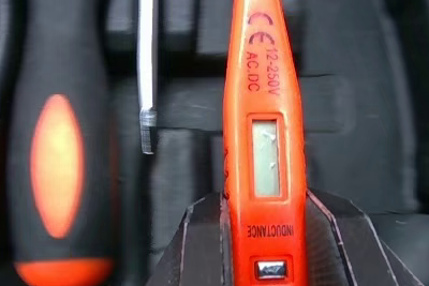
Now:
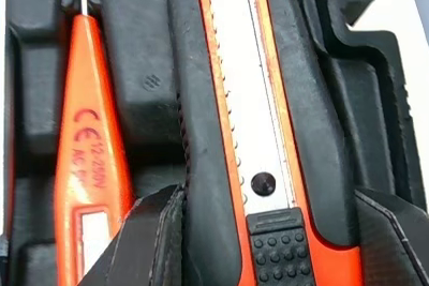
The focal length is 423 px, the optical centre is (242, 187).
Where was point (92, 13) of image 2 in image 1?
out of view
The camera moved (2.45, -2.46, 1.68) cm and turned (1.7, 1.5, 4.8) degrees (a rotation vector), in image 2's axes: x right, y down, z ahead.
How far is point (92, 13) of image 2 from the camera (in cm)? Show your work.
Match in image 1: out of view, so can't triangulate
Depth by eye ≈ 11.2 cm
